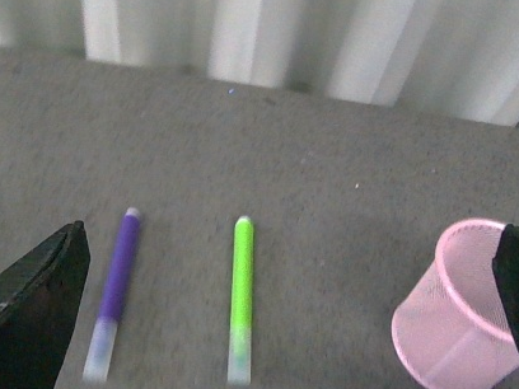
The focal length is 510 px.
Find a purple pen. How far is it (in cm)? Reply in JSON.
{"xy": [96, 369], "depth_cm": 32.7}
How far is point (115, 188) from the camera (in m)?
0.447
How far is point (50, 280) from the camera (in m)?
0.082
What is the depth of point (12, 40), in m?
0.586
